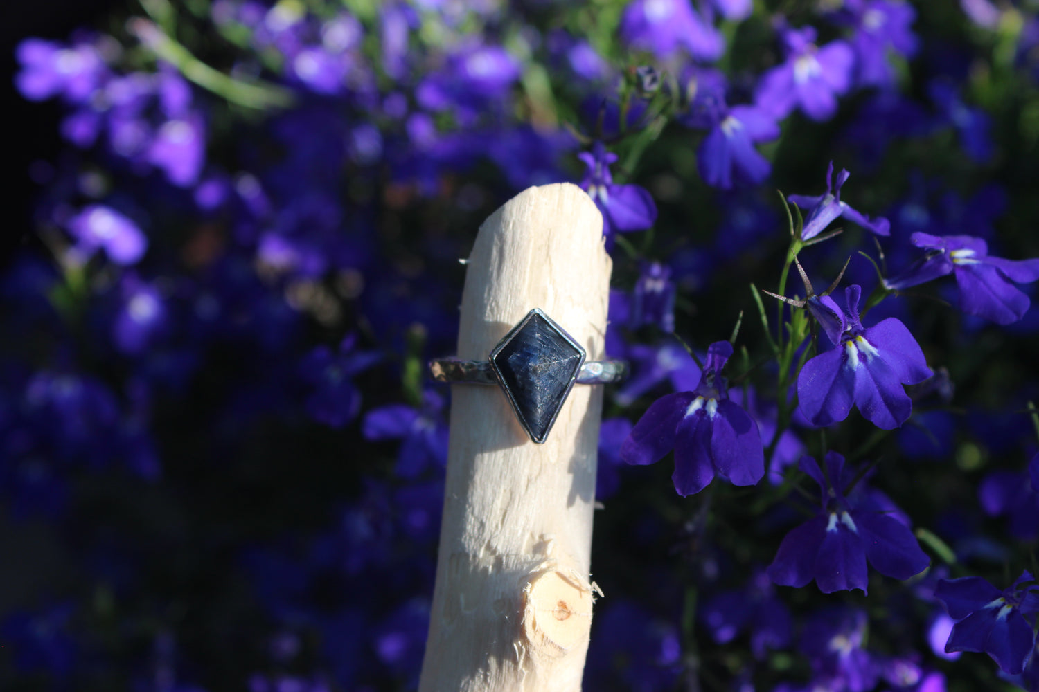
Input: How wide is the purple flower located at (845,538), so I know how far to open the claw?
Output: 1.5 cm
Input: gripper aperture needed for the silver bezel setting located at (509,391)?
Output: 0.9 cm
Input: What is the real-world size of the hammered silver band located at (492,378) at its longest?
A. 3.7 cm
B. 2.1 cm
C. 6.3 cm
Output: B
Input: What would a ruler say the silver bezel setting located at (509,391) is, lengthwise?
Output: 1.4 cm
